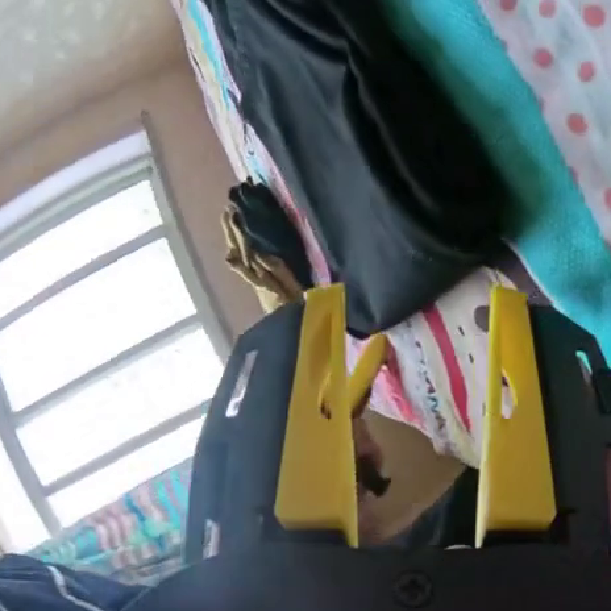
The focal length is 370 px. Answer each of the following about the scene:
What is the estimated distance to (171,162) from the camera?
1.79m

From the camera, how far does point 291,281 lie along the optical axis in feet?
2.76

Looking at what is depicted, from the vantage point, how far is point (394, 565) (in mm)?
46

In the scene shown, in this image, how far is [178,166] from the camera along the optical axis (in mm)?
1794
